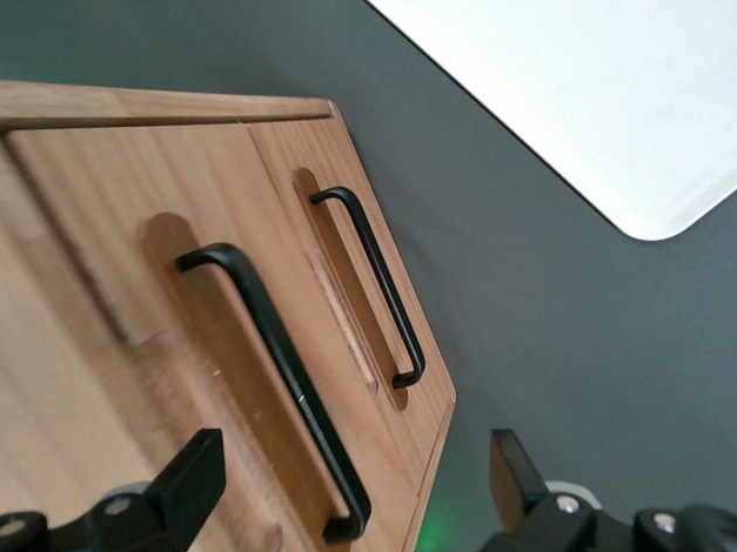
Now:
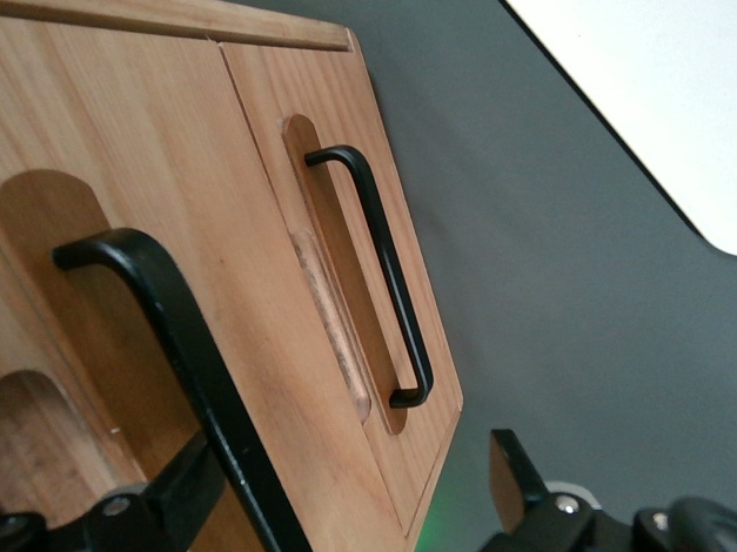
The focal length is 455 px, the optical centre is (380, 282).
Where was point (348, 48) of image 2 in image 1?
[331, 115]
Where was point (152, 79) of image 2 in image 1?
[211, 153]
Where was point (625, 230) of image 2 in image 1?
[563, 232]
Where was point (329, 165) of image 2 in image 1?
[327, 202]
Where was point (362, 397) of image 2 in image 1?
[370, 381]
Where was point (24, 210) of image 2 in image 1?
[157, 238]
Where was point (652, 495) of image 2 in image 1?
[625, 454]
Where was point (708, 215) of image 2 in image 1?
[621, 212]
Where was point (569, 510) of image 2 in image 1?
on the gripper
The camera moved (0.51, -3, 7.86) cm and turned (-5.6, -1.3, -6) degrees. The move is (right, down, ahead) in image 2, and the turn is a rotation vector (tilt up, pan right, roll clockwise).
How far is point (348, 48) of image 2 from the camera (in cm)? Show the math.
Match in image 1: (331, 115)
Lens distortion: small
Corrected for the turn = (331, 115) rotated by (5.6, 1.3, 6) degrees = (360, 59)
Parallax in x = 360 − 348 = 12 px
Pixels from centre = 360 − 380 = -20 px
Depth = (focal length × move right − pixels from centre × move ahead) / parallax = (455 × 0.51 − (-20) × 7.86) / 12 = (232.05 − (-157.2)) / 12 = 389.25 / 12 = 32.4 cm
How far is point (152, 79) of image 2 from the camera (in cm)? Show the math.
Match in image 1: (211, 153)
Lens distortion: small
Corrected for the turn = (211, 153) rotated by (5.6, 1.3, 6) degrees = (234, 88)
Parallax in x = 234 − 152 = 82 px
Pixels from centre = 234 − 380 = -146 px
Depth = (focal length × move right − pixels from centre × move ahead) / parallax = (455 × 0.51 − (-146) × 7.86) / 82 = (232.05 − (-1147.56)) / 82 = 1379.61 / 82 = 16.8 cm
